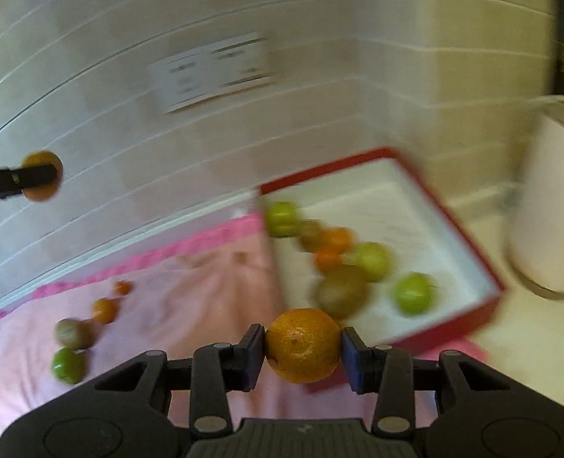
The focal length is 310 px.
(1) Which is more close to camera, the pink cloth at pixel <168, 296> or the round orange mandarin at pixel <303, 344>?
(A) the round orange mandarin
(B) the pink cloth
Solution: A
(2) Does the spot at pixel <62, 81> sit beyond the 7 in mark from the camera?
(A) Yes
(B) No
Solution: A
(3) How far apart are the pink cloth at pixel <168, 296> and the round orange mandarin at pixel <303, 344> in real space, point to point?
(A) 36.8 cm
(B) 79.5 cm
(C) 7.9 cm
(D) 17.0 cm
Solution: A
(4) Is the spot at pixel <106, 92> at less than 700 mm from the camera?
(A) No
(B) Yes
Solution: B
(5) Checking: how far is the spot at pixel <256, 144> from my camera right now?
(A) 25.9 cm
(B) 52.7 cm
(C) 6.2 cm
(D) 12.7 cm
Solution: B
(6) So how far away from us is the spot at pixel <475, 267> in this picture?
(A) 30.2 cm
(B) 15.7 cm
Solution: A
